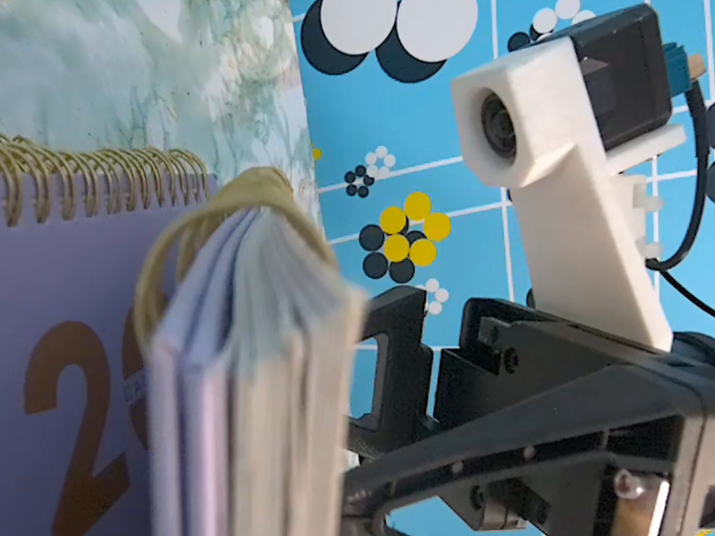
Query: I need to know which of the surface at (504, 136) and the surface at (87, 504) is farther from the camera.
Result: I'd go with the surface at (504, 136).
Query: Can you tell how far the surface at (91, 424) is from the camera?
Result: The depth is 0.118 meters.
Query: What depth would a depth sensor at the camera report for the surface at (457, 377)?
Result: The surface at (457, 377) sits about 0.252 meters away.
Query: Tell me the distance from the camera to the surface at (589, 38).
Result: Around 0.192 meters.
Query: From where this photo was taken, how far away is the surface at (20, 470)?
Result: I'd say 0.095 meters.
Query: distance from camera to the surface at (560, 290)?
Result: The camera is 0.220 meters from the surface at (560, 290).
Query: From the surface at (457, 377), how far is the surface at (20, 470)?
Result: Around 0.180 meters, point to point.
